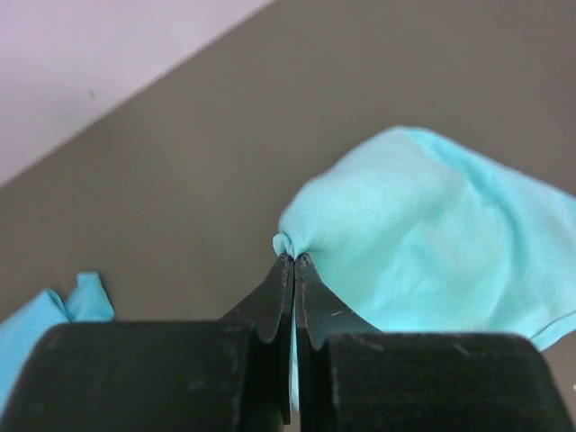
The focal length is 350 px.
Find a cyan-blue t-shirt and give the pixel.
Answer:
(54, 319)

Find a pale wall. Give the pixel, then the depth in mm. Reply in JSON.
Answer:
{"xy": [91, 54], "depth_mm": 401}

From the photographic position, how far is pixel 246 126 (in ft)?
1.46

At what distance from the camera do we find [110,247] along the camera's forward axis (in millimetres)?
436

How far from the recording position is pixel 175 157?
449mm

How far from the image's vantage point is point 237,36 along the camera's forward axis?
0.48 m

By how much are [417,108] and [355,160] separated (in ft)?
0.38

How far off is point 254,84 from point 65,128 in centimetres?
25.9

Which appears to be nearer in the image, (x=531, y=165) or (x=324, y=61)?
(x=531, y=165)

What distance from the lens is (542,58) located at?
0.42 metres

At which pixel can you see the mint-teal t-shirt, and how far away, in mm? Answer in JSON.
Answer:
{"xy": [423, 244], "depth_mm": 362}

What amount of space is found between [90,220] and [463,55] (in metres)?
0.51

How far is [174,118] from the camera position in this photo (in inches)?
18.19

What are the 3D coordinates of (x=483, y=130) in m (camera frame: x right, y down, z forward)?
(0.223, -0.100, 0.407)

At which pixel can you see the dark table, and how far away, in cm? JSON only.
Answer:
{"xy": [181, 180], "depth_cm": 44.2}

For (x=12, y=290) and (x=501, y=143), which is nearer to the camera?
(x=501, y=143)

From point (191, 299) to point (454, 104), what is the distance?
38.9 cm

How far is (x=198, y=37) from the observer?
0.47 metres

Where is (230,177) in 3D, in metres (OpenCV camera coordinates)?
(-0.076, -0.048, 0.434)

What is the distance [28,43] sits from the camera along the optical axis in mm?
354
